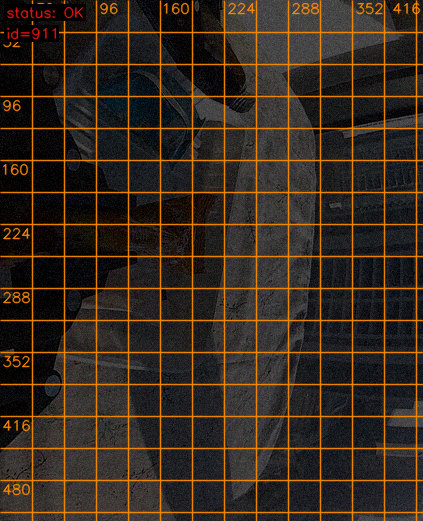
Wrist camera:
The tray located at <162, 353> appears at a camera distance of 21.2 centimeters.
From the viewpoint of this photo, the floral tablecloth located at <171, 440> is 24.5 centimeters away.
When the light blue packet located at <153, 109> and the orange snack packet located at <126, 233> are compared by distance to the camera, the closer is the orange snack packet.
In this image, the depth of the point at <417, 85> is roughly 40.9 centimeters.
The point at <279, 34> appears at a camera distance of 45.8 centimeters.
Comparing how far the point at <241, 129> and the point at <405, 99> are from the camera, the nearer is the point at <241, 129>.
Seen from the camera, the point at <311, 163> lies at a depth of 54.8 centimeters.
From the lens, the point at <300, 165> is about 49.7 centimeters away.
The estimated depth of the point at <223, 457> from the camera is 31.1 centimeters.
